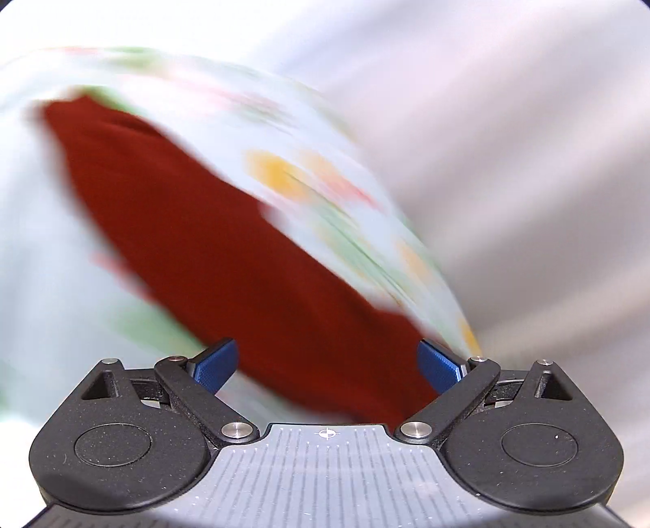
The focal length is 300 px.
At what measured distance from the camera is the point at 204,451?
0.05 metres

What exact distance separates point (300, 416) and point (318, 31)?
0.52 m

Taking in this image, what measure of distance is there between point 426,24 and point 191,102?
0.38 metres

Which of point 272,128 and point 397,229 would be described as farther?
point 397,229

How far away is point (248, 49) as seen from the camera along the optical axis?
0.36 meters

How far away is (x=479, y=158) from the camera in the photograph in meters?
0.38

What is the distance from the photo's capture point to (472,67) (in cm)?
32.5

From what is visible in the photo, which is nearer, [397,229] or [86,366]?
[86,366]

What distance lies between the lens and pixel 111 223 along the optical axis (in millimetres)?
137

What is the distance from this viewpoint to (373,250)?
322 millimetres

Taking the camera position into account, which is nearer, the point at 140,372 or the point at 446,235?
the point at 140,372

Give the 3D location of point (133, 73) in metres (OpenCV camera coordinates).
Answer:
(-0.181, -0.178, 0.187)

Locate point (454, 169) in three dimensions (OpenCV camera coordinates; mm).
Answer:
(186, -145, 402)

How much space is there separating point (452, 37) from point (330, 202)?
33.9cm

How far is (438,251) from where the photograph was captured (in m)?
0.45

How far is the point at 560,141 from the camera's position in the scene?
11.84 inches

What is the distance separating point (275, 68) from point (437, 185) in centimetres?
30.9
